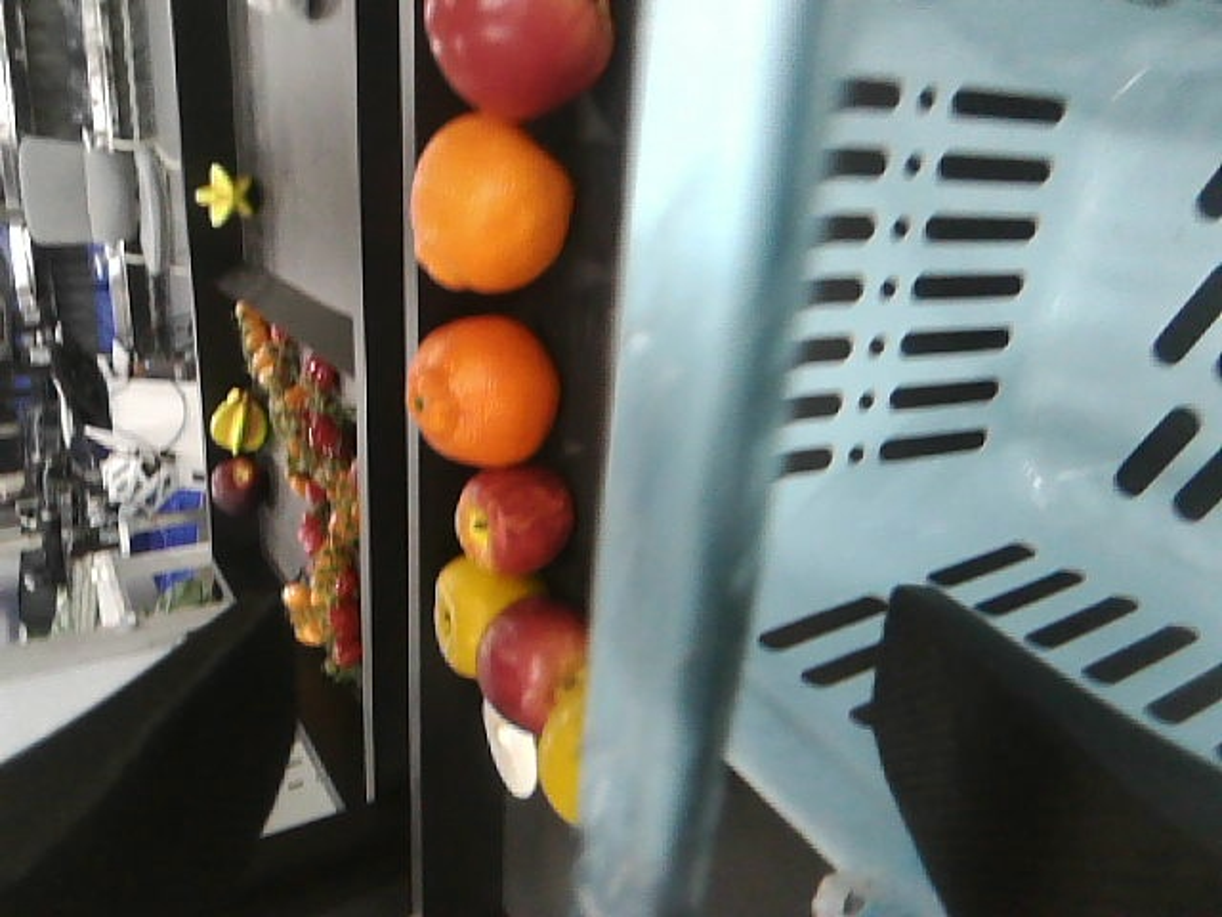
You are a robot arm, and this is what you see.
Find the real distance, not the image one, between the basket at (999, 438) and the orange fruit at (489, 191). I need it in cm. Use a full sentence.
The estimated distance from the orange fruit at (489, 191) to the basket at (999, 438) is 29.6 centimetres.

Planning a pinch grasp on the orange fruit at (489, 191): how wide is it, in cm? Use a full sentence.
To fit around the orange fruit at (489, 191), the fingers should spread 8.7 centimetres.

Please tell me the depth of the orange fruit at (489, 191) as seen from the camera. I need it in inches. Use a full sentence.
The range from the camera to the orange fruit at (489, 191) is 19.6 inches.

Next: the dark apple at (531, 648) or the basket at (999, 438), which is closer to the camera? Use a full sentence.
Depth-wise, of the dark apple at (531, 648) and the basket at (999, 438), the nearer is the basket.

